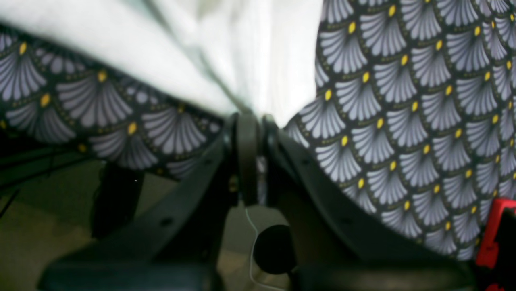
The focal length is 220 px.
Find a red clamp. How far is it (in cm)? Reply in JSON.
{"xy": [488, 251], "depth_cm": 16.5}
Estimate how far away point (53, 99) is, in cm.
10.5
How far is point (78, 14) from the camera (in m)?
0.096
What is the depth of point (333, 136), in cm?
13.3
